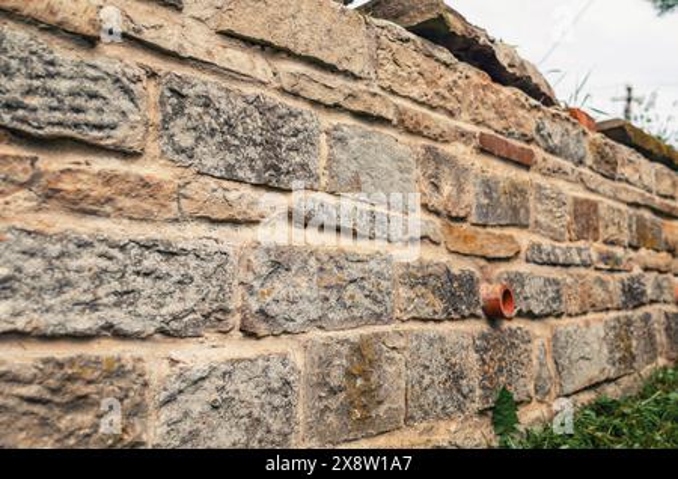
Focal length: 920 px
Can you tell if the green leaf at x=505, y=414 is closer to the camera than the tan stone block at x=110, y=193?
no
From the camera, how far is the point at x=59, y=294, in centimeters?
177.3
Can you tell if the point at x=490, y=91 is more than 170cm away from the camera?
yes
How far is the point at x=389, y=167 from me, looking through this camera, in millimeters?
2317
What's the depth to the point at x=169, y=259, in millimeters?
1890
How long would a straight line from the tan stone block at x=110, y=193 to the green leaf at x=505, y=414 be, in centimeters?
126.7
